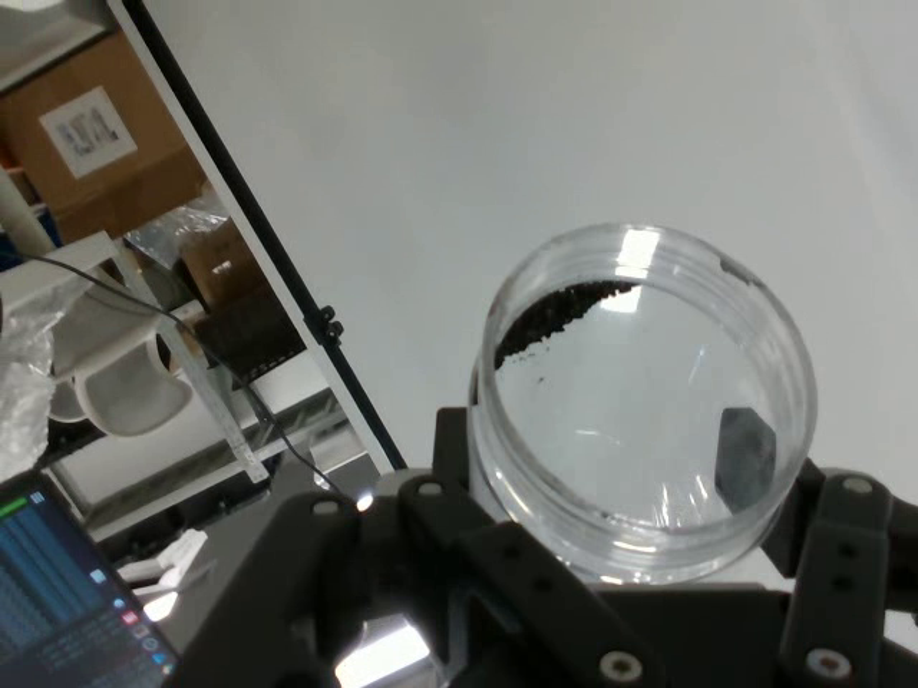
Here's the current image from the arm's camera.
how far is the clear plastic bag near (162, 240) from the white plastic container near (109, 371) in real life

Approx. 42.9 inches

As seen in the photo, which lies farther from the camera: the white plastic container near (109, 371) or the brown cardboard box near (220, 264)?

The white plastic container

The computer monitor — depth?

Approx. 38.5 inches

